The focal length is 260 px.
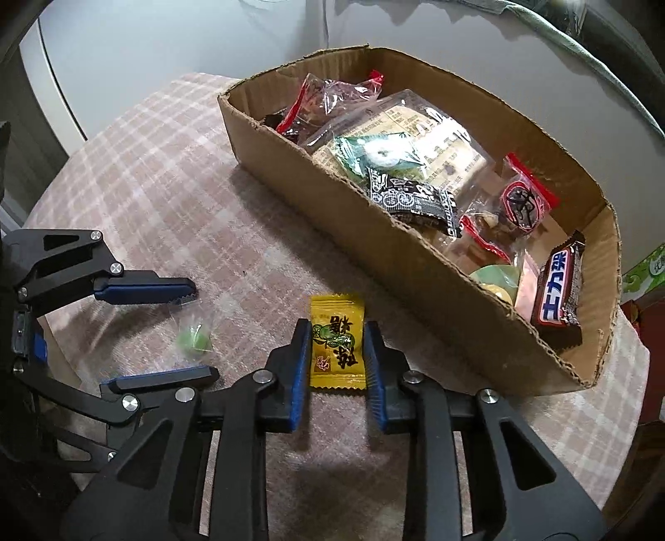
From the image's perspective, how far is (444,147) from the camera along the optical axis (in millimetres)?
138

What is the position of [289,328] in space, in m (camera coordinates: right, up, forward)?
(-0.023, -0.033, 0.128)

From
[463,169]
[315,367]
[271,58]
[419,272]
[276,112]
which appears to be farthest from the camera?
[271,58]

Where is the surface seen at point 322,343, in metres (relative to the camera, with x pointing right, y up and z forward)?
(-0.005, -0.038, 0.120)

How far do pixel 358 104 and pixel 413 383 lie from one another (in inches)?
6.10

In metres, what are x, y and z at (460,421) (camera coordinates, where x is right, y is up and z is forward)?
(0.040, -0.050, 0.062)

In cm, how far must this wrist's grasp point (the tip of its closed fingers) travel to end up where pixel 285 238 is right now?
6.4

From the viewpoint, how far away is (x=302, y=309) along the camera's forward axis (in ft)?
0.436

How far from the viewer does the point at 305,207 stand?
0.452 feet

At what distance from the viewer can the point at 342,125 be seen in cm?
13.5

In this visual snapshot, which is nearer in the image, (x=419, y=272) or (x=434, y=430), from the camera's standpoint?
(x=434, y=430)

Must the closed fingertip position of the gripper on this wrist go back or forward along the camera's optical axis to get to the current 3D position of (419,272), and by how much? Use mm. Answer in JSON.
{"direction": "back", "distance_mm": 37}

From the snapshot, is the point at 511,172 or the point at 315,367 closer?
the point at 315,367

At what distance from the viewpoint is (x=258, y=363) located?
119 millimetres

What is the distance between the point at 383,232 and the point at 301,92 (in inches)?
3.83

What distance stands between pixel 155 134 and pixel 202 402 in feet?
0.958

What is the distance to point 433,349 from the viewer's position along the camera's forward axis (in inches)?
4.86

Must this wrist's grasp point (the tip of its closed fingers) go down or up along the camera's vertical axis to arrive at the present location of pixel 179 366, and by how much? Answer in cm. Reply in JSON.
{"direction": "down", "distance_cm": 2.0}

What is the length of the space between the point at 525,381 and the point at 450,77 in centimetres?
22.6

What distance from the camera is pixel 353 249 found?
128 mm

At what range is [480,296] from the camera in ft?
0.237

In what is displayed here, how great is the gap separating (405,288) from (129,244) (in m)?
0.191

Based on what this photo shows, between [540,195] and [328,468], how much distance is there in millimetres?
214

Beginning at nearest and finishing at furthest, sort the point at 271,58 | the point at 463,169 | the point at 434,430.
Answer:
1. the point at 434,430
2. the point at 463,169
3. the point at 271,58

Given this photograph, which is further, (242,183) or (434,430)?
(242,183)

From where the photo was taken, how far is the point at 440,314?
10.4 centimetres

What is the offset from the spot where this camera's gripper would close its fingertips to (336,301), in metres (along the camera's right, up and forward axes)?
(0.000, 0.017, 0.000)
